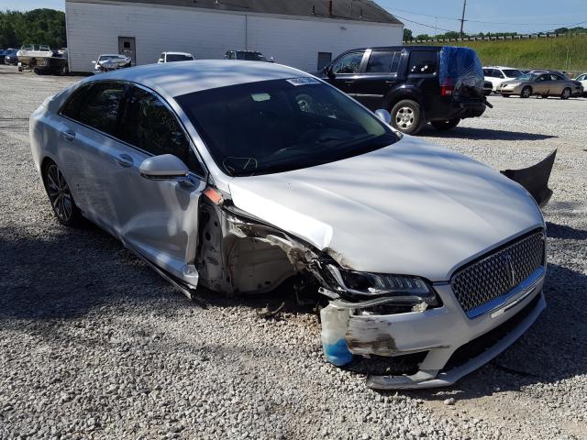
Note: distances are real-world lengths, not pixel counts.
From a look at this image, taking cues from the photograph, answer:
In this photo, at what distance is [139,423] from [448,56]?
425 inches

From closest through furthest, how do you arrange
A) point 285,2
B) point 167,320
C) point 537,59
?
point 167,320
point 285,2
point 537,59

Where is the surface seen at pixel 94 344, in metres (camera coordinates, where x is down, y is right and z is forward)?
(0.75, -1.21, 3.38)

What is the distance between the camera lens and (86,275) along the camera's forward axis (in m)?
4.39

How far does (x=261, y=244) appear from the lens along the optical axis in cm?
345

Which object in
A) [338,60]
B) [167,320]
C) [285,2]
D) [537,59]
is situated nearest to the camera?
[167,320]

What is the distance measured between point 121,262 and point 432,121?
9.50 metres

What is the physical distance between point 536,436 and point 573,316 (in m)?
1.33

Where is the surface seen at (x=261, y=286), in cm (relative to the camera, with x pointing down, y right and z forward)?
(44, -21, 370)

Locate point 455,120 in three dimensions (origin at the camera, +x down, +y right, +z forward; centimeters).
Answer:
(-231, 375, 1291)

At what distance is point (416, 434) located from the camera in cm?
256

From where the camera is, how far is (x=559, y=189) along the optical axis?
6961mm

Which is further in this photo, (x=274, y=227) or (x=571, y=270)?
(x=571, y=270)

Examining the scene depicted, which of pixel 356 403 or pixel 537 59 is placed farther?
pixel 537 59

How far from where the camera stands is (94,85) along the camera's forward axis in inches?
198

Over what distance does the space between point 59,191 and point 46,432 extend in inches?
131

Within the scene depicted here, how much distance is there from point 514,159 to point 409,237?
709 cm

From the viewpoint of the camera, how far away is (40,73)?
3769 centimetres

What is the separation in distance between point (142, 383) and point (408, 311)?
1.46 meters

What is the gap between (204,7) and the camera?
39562mm

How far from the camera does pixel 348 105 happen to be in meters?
4.58

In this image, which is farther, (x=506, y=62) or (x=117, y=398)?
(x=506, y=62)

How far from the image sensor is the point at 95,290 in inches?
163
